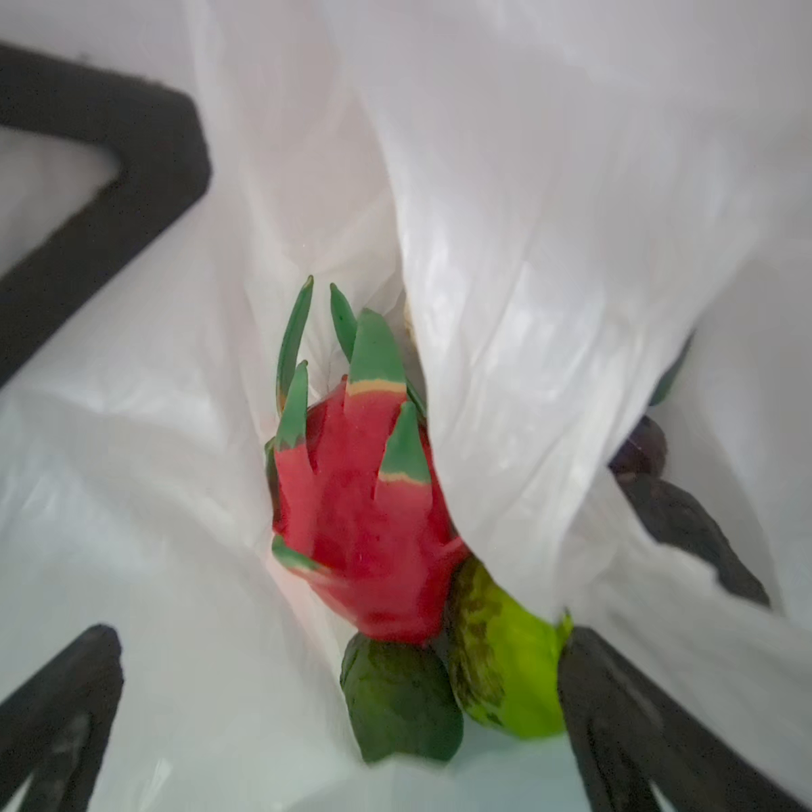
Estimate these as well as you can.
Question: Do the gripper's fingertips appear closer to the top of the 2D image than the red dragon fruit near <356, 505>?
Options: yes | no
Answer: no

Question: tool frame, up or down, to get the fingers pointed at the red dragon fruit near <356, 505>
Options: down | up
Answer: down

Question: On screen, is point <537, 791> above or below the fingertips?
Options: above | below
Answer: below

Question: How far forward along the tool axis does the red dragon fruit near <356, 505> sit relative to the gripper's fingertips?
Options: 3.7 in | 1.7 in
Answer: 3.7 in

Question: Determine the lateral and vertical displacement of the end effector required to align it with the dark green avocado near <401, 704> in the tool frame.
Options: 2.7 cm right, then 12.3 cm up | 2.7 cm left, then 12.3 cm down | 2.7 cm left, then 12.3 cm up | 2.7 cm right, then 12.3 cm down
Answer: 2.7 cm right, then 12.3 cm down

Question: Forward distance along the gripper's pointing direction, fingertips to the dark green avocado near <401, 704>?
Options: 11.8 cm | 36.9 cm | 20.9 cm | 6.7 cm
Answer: 6.7 cm

